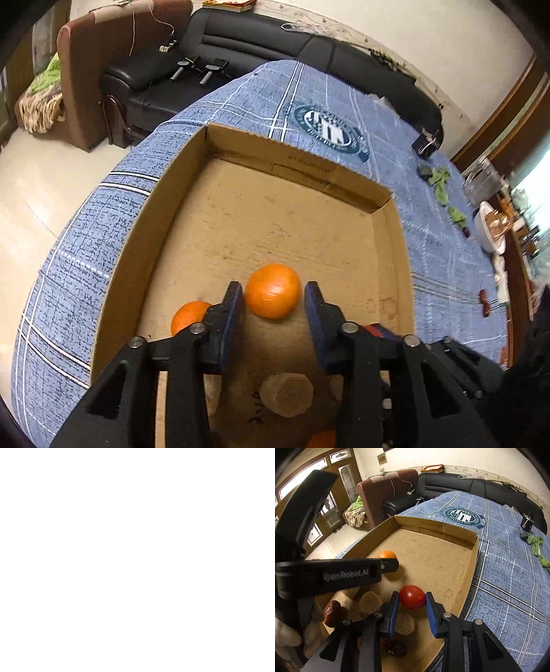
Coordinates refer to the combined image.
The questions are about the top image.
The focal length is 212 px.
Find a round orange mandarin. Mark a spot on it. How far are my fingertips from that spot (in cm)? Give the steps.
Where the fingertips would meet: pixel (273, 287), depth: about 13.1 cm
Round orange mandarin: pixel (272, 291), depth: about 11.9 cm
Forward = object depth - fingertip depth = 11.9 - 13.1 = -1.2 cm
Right of the fingertips: about 0.0 cm
Down from the fingertips: about 0.0 cm
Total distance = sqrt(forward^2 + right^2 + down^2) = sqrt((-1.2)^2 + 0.0^2 + 0.0^2) = 1.2 cm
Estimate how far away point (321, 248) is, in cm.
18.0
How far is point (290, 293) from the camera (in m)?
0.120
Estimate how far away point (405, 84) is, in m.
0.858
